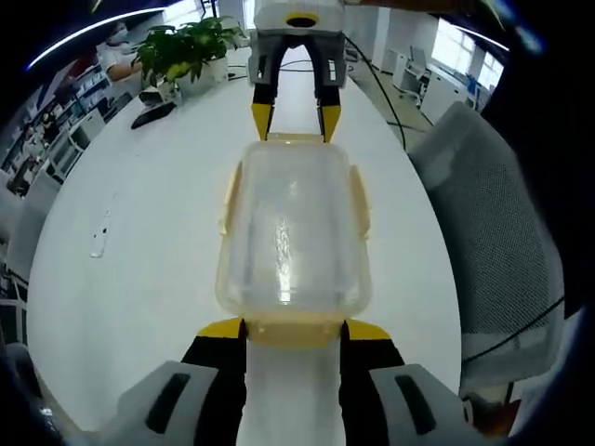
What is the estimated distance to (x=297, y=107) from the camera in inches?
15.88

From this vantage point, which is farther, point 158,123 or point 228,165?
point 158,123

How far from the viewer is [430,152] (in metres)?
0.29

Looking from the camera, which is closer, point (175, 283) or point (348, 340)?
point (348, 340)

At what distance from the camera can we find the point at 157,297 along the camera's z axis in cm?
19.4

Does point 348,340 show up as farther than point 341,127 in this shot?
No

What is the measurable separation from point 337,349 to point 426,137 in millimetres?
386

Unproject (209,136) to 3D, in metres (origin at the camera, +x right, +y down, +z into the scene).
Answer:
(-0.176, -0.195, 0.349)

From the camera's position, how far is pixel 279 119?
14.66 inches

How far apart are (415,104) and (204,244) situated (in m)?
3.46

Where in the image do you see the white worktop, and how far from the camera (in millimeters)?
(139, 242), 231 millimeters

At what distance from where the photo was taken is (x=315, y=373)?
161 mm

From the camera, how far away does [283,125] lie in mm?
358

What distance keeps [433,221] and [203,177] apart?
37.6cm

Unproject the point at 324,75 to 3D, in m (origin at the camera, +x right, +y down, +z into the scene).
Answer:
(0.030, -0.152, 0.148)

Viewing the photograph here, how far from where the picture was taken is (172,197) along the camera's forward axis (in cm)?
27.0

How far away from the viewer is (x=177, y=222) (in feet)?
0.81

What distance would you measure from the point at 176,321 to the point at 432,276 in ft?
1.07
